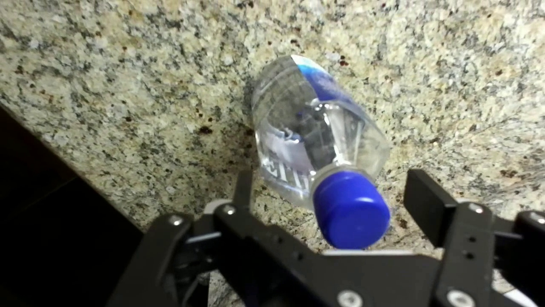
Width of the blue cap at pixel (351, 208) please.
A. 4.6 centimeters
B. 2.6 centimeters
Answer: B
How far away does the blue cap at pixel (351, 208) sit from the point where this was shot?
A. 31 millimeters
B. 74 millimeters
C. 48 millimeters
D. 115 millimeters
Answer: D
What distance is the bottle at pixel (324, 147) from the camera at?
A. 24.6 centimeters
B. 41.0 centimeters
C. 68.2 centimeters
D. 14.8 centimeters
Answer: D
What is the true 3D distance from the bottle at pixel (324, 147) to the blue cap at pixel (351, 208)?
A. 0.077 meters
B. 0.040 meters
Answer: B
